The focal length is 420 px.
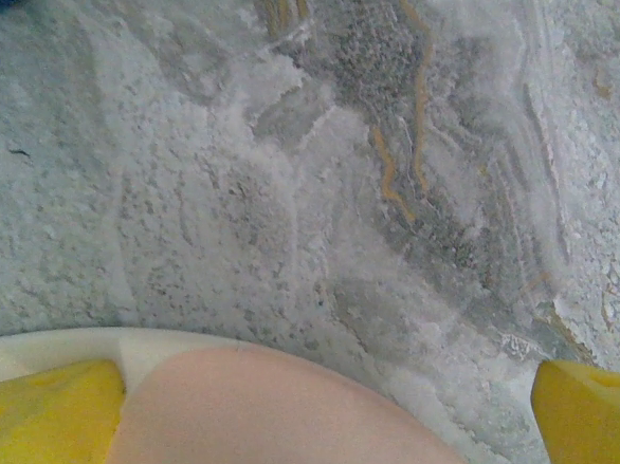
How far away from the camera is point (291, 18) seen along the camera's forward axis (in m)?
0.107

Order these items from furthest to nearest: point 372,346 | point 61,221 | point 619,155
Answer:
point 619,155, point 372,346, point 61,221

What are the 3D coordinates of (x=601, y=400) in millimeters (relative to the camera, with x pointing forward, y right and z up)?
(70, 50, -29)

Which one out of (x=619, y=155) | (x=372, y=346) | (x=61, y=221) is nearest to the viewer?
(x=61, y=221)

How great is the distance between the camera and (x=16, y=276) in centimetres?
9.3

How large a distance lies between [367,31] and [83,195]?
0.277 ft

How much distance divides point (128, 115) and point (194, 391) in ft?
0.221

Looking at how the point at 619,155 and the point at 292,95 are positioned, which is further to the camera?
the point at 619,155

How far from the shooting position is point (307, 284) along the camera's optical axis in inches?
4.37

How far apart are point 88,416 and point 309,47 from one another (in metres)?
0.100

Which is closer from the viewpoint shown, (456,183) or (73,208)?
(73,208)

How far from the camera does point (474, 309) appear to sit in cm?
12.5

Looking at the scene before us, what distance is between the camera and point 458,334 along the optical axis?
0.124 m

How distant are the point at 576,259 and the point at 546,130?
4.4cm

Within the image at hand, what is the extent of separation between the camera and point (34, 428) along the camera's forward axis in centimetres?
6.9

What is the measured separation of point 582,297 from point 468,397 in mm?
53

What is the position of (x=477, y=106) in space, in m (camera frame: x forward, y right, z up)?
(0.123, 0.051, 0.038)

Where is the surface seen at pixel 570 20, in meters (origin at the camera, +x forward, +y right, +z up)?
(0.131, 0.085, 0.069)

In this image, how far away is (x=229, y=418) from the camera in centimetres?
10.1

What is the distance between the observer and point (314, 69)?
0.110m

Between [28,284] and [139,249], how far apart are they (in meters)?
0.025

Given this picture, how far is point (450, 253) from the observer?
0.122 metres
